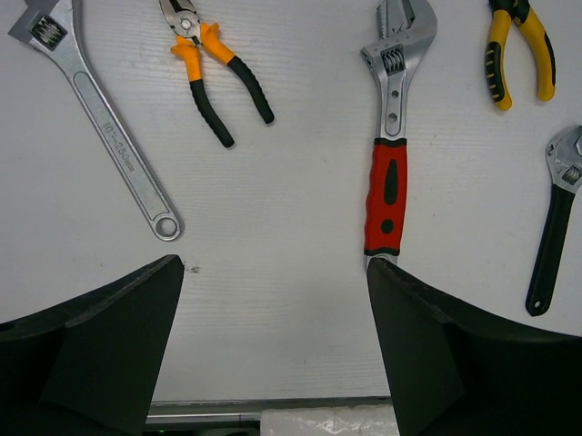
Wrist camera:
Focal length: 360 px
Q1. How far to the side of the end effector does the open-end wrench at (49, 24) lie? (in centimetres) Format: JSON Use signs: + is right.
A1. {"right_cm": -18.2}

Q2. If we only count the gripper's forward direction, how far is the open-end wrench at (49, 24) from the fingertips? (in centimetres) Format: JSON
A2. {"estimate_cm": 21.3}

